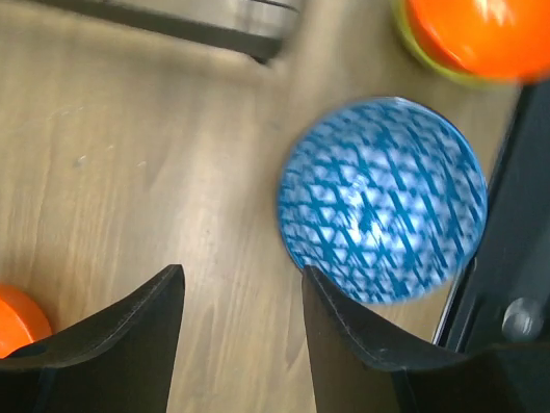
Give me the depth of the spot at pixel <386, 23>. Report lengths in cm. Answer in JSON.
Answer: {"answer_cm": 29.3}
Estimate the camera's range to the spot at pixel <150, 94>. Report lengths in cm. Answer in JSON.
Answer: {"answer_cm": 29.9}
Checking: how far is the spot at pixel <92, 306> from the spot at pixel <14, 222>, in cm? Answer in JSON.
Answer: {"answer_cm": 9.0}
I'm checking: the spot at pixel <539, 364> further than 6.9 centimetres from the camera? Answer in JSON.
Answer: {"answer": false}
